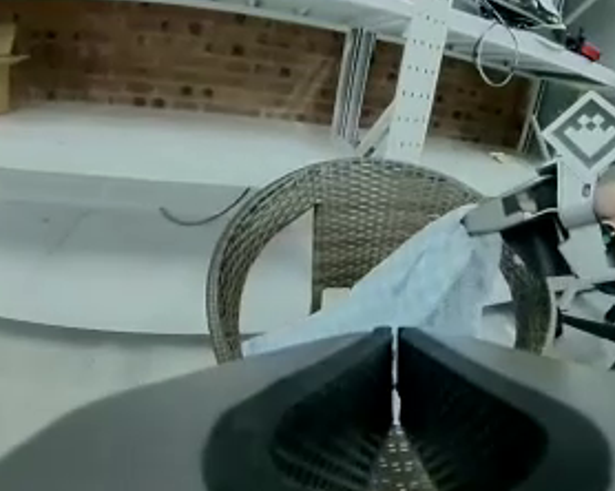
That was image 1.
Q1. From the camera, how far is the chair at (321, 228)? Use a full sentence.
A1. The chair at (321, 228) appears at a camera distance of 0.644 m.

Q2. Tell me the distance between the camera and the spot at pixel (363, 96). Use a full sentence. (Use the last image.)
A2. From the lens, the spot at pixel (363, 96) is about 1.282 m away.

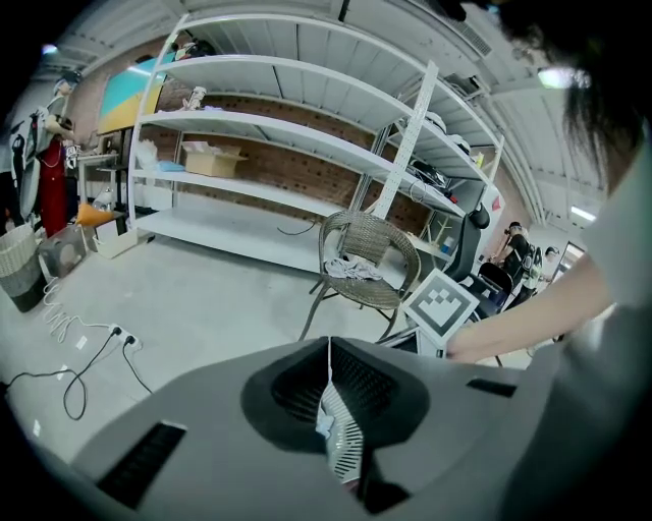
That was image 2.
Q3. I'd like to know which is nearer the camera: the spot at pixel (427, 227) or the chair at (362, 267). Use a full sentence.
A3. Between the chair at (362, 267) and the spot at pixel (427, 227), the nearer to the camera turns out to be the chair at (362, 267).

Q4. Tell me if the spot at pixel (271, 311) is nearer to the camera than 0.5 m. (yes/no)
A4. No

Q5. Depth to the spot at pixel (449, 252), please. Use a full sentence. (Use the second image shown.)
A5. The range from the camera to the spot at pixel (449, 252) is 1.302 m.

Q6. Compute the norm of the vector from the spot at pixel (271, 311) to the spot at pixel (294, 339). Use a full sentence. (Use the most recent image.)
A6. As the crow flies, the spot at pixel (271, 311) to the spot at pixel (294, 339) is 0.226 m.

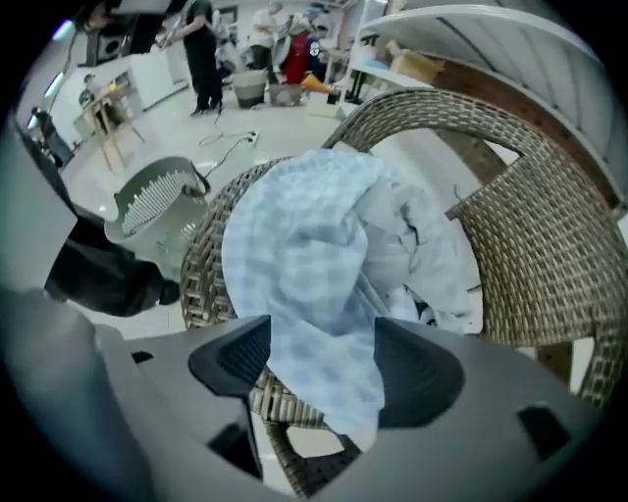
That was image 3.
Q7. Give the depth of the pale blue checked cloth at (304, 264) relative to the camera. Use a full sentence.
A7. From the lens, the pale blue checked cloth at (304, 264) is about 0.163 m away.

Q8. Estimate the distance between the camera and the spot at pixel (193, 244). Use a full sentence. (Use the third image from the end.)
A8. The spot at pixel (193, 244) lies at roughly 1.222 m from the camera.

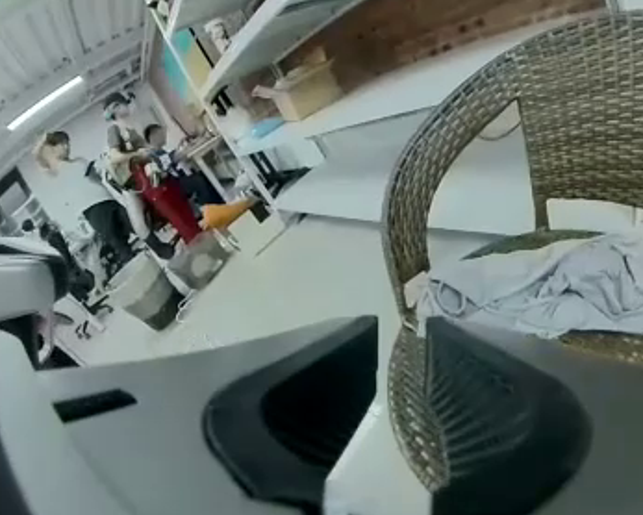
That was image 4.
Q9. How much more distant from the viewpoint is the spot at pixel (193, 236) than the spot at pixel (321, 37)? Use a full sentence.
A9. The depth offset of the spot at pixel (193, 236) relative to the spot at pixel (321, 37) is 1.079 m.

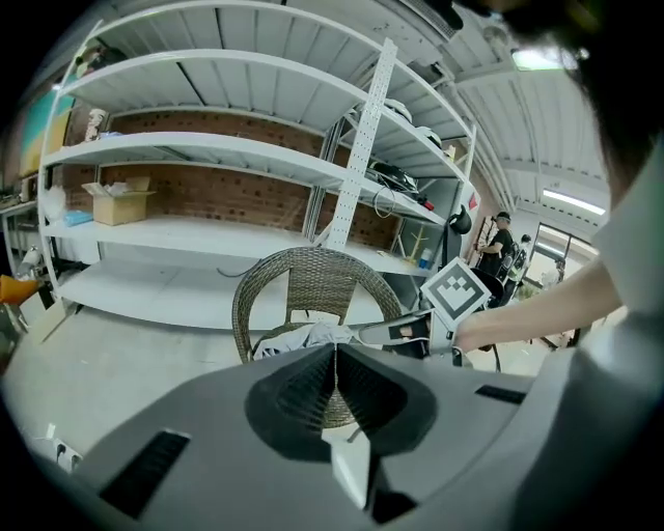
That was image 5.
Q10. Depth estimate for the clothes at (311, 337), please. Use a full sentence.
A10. Relative to the camera, the clothes at (311, 337) sit at a depth of 0.501 m.

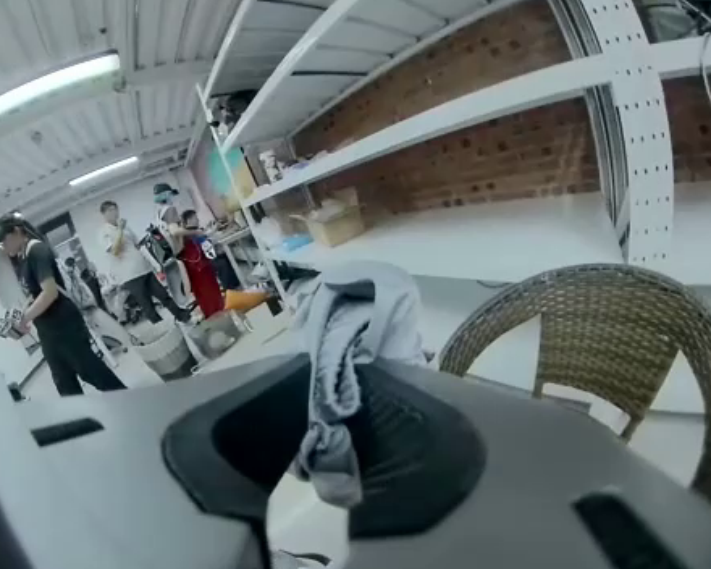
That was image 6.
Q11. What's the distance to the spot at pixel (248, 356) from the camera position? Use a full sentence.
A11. Along the camera's viewing axis, the spot at pixel (248, 356) is 1.708 m out.

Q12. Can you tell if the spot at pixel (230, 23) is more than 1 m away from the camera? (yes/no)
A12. Yes

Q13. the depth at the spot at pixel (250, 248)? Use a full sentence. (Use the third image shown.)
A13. The camera is separated from the spot at pixel (250, 248) by 0.155 m.

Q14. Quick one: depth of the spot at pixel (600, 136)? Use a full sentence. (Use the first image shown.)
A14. In camera coordinates, the spot at pixel (600, 136) has a depth of 0.196 m.

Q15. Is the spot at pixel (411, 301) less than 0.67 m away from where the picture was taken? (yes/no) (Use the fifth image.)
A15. No

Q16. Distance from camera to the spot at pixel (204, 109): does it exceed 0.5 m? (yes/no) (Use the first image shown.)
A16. Yes

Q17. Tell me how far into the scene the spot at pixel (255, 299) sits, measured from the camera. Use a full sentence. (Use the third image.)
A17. The spot at pixel (255, 299) lies at roughly 0.136 m from the camera.

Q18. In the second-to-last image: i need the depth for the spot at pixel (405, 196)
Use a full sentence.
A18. From where the picture was taken, the spot at pixel (405, 196) is about 0.802 m away.

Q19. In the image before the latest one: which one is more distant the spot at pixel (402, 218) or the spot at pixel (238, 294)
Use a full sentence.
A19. Given the spot at pixel (402, 218) and the spot at pixel (238, 294), the farther one from the lens is the spot at pixel (402, 218).

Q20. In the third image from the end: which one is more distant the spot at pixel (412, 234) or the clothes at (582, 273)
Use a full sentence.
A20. Between the clothes at (582, 273) and the spot at pixel (412, 234), the one that lies farther from the camera is the spot at pixel (412, 234).

